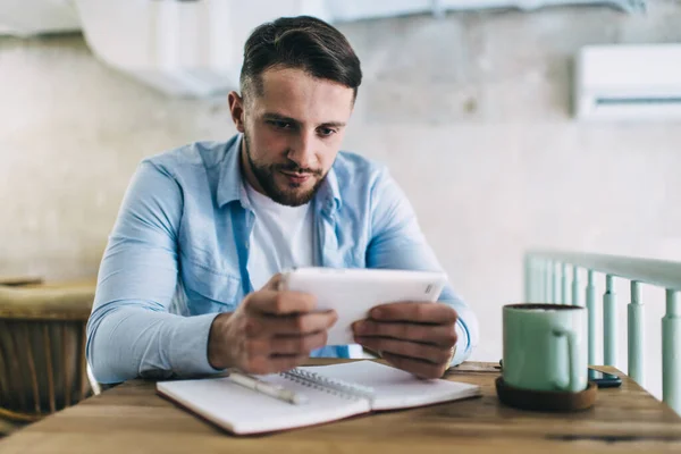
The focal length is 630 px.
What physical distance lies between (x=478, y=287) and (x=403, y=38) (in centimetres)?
143

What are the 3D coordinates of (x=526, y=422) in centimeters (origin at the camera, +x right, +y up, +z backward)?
(21, -22, -70)

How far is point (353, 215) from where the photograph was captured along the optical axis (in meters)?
1.49

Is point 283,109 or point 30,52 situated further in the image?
point 30,52

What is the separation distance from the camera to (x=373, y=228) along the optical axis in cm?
153

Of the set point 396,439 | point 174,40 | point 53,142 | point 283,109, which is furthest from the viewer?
point 53,142

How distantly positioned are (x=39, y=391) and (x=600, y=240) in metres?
2.72

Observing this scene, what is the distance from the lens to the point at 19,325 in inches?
81.5

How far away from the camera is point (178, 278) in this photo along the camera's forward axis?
4.44 ft

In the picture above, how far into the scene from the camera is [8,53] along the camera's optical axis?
3.73 meters

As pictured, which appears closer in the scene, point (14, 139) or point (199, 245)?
point (199, 245)

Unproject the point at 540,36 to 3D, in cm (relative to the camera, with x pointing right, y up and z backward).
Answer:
(107, 102, -334)

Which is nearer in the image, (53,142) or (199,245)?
(199,245)

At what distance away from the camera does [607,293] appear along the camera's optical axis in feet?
4.84

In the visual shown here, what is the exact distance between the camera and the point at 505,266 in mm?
3387

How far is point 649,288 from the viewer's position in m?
3.25

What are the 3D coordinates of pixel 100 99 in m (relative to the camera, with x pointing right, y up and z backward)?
(-1.40, 0.75, -3.66)

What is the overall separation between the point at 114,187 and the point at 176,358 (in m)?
2.98

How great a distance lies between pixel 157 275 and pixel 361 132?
2441 mm

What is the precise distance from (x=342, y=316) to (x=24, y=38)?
3.66 m

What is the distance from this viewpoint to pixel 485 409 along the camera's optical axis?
2.50 ft

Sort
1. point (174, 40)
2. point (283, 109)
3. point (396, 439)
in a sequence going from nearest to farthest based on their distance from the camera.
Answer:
point (396, 439)
point (283, 109)
point (174, 40)

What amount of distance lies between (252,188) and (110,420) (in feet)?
2.84
